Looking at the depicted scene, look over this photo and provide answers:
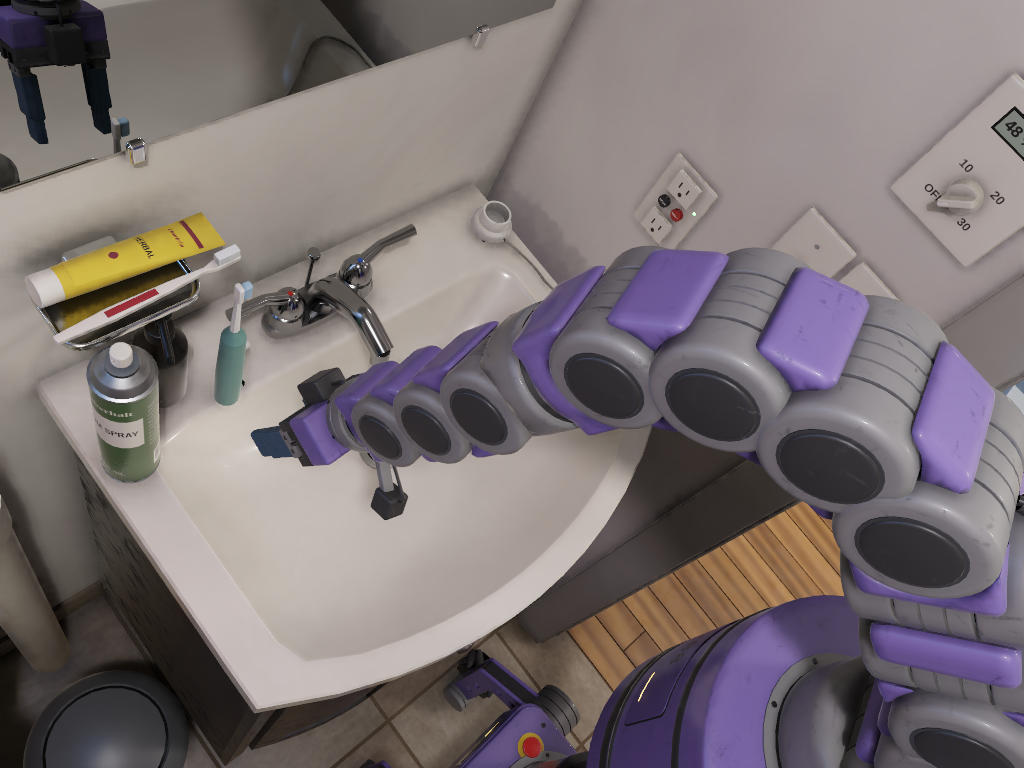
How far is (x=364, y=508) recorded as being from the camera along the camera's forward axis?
1124 mm

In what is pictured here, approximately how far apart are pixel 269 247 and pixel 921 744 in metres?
0.835

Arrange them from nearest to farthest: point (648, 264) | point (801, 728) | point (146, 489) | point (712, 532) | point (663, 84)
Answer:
point (648, 264) → point (801, 728) → point (146, 489) → point (663, 84) → point (712, 532)

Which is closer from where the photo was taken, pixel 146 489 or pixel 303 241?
pixel 146 489

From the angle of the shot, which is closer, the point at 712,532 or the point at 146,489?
the point at 146,489

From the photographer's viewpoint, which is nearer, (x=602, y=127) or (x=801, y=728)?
(x=801, y=728)

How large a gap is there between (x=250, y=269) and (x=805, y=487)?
0.779 meters

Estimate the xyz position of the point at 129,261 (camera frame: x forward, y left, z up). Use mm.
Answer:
(792, 348, 111)

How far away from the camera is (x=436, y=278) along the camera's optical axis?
119.0 cm

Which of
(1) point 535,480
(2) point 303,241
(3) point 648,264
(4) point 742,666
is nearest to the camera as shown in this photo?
(3) point 648,264

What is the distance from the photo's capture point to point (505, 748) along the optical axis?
1.475 m

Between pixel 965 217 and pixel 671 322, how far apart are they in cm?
51.7

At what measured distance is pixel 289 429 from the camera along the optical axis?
2.628 ft

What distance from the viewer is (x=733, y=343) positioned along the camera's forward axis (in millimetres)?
449

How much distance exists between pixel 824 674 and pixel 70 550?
1.214 m

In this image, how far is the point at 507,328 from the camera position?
0.582 metres

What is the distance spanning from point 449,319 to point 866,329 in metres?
0.822

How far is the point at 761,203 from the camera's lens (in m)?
1.001

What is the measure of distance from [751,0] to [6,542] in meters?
1.037

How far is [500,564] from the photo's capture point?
1.066 meters

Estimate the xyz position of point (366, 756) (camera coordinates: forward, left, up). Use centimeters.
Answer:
(176.8, 29.5, -75.6)

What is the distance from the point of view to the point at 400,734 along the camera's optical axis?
1.808m

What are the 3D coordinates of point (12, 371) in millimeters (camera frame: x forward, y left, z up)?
(903, 518, 13)
